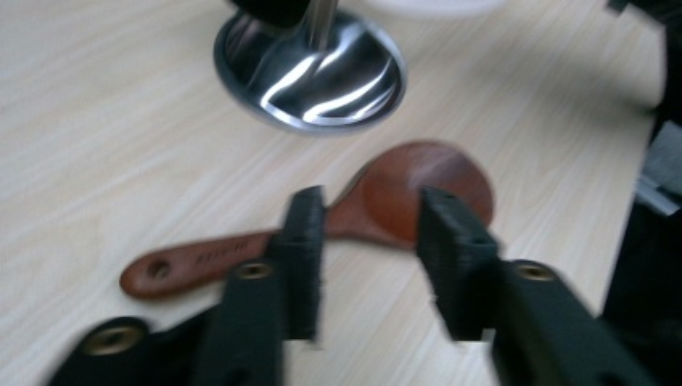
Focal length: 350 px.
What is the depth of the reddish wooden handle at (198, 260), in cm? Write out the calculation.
True size ~ 2.0 cm
Edges: (194, 243), (204, 282)
Size in the image = sqrt((204 - 194)**2 + (282 - 243)**2) = 40 px
Distance from the camera = focal length * true size / size in the image = 350 * 2.0 / 40 = 17.5 cm
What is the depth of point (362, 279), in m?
0.19
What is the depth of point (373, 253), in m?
0.20
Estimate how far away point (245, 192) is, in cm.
20.5
